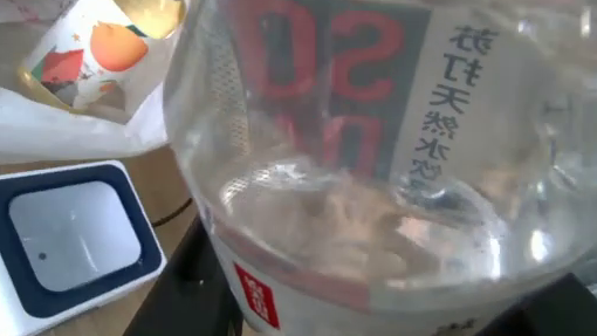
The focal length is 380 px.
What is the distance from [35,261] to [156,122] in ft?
0.457

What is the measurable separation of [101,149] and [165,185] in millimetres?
128

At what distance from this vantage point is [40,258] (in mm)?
221

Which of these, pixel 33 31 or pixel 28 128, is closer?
pixel 28 128

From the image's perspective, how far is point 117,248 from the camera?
0.858 feet

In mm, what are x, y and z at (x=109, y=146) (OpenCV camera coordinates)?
(-139, -15, 282)

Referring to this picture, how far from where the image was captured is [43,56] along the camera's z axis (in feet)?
1.013

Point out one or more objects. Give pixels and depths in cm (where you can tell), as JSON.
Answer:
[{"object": "scanner", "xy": [49, 254], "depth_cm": 22.7}, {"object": "water bottle", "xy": [407, 149]}]

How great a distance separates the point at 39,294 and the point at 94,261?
0.136 feet

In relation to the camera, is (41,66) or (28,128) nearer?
(28,128)

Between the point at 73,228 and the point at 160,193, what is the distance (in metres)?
0.145

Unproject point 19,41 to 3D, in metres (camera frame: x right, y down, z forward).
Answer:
(-0.236, -0.107, 0.327)

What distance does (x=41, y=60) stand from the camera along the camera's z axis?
0.311m

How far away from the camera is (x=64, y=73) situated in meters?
0.312

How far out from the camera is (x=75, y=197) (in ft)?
0.831

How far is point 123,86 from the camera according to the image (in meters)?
0.326

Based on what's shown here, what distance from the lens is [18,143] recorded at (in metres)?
0.239
